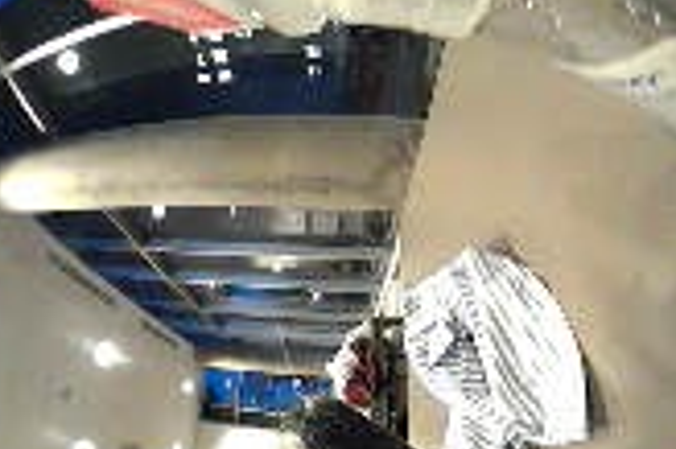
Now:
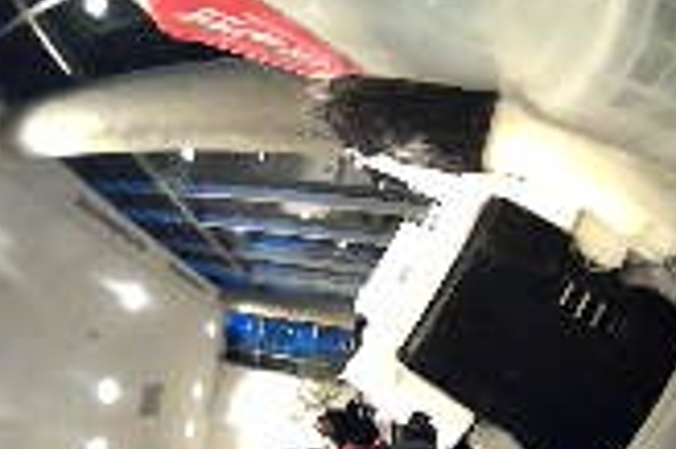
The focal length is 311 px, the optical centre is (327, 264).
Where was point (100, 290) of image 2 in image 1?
[72, 348]
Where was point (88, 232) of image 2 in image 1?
[58, 290]
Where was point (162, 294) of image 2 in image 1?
[135, 352]
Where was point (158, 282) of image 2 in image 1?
[130, 339]
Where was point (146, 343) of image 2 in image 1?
[121, 402]
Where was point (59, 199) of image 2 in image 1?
[30, 256]
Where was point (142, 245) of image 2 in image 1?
[112, 302]
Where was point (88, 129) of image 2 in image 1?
[59, 185]
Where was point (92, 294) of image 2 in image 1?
[64, 352]
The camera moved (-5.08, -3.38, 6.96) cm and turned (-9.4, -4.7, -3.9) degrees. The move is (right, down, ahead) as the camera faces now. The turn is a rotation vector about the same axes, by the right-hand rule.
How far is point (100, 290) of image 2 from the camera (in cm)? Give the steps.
Same point in image 1: (72, 348)
Lens distortion: too large to triangulate
Estimated depth ≈ 359.0 cm
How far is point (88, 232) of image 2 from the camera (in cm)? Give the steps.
Same point in image 1: (58, 290)
Lens distortion: too large to triangulate
Estimated depth ≈ 335.3 cm
